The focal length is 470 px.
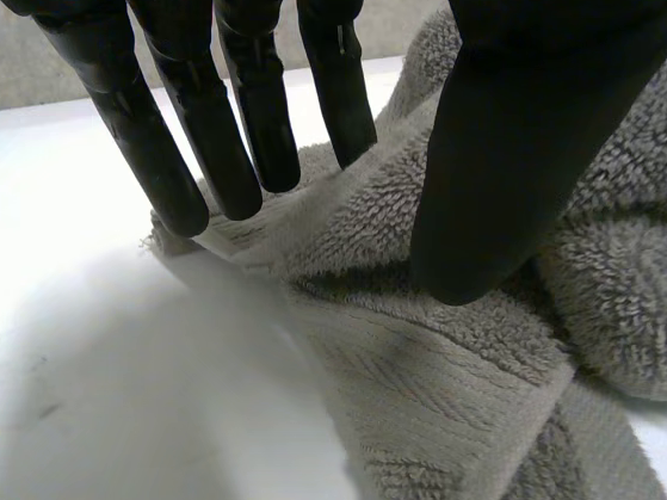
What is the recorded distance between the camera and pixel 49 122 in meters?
0.506

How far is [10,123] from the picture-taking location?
51.0 centimetres

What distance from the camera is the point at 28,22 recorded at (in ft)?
1.827

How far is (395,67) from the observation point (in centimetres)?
70.3

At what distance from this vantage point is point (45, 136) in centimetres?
45.1

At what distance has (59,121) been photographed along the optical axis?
50.4 cm
